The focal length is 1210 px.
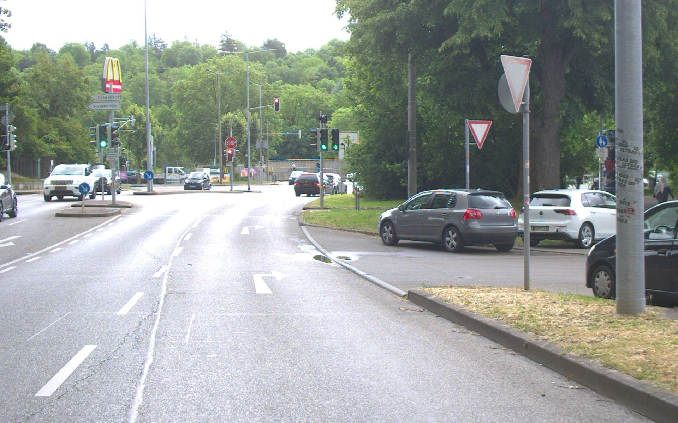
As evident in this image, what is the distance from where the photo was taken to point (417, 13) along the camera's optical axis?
118 feet

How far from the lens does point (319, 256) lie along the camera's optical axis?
27015mm

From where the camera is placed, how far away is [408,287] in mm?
19301

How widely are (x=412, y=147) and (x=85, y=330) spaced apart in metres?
44.7

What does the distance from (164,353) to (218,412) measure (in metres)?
3.25

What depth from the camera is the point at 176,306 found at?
16.2 meters

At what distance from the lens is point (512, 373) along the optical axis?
10.6 metres

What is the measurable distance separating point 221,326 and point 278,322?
85 centimetres

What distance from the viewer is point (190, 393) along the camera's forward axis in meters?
9.36

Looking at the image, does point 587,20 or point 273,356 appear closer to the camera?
point 273,356

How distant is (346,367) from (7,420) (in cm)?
360

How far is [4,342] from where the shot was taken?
12.2 metres

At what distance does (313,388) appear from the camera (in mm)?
9743

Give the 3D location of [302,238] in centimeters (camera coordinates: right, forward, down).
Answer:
(-95, 3300, 85)

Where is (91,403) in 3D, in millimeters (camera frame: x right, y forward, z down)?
(-1806, 8914, 1435)

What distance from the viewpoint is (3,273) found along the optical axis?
832 inches

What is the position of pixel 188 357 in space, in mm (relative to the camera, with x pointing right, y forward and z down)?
(-1408, 11469, 1416)

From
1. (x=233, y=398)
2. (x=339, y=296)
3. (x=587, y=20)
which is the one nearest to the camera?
(x=233, y=398)

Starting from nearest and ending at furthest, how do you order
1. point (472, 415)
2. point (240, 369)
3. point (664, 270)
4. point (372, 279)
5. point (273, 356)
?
1. point (472, 415)
2. point (240, 369)
3. point (273, 356)
4. point (664, 270)
5. point (372, 279)

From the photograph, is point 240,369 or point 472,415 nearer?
point 472,415

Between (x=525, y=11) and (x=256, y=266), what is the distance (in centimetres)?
1685

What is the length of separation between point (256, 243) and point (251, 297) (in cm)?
1357

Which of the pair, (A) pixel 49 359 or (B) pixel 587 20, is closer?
(A) pixel 49 359
